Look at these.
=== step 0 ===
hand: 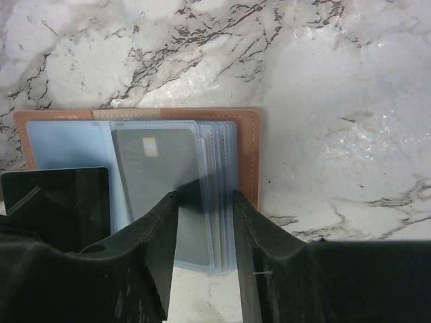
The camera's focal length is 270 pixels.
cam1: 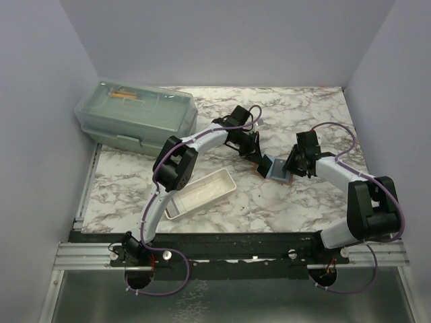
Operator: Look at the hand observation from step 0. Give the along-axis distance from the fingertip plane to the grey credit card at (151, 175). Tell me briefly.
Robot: About 11 millimeters, forward only.
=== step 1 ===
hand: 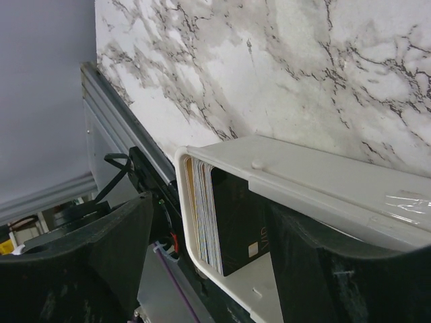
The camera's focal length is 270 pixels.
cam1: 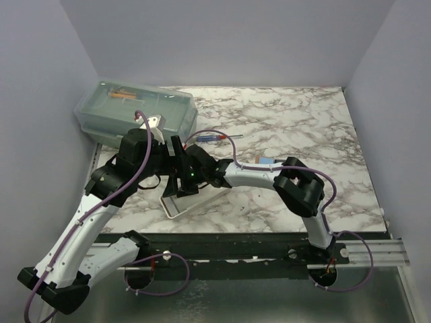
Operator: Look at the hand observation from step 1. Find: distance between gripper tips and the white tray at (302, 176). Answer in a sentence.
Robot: Distance is 54 millimeters.
